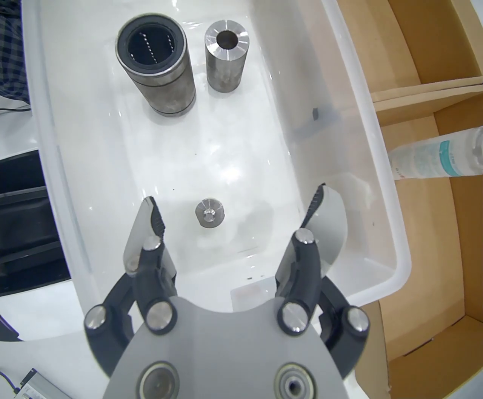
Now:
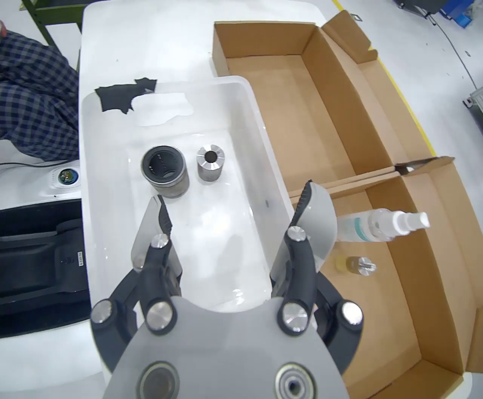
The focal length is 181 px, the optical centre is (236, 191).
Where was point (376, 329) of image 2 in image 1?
[424, 281]
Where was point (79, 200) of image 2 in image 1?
hidden
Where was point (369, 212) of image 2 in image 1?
[467, 133]
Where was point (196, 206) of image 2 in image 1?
[206, 130]
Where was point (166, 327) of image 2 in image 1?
on the gripper
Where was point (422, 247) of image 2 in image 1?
out of view
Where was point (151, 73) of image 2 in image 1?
out of view
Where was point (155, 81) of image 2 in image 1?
out of view
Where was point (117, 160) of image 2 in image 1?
[90, 66]
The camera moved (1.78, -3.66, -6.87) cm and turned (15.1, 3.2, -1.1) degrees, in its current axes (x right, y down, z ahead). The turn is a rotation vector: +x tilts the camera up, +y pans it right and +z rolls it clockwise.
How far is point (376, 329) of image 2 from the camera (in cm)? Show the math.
Same point in image 1: (424, 281)
Lens distortion: too large to triangulate
Estimated depth ≈ 26.0 cm
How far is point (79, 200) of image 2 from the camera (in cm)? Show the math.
Same point in image 1: hidden, so can't triangulate
Estimated depth ≈ 46.0 cm
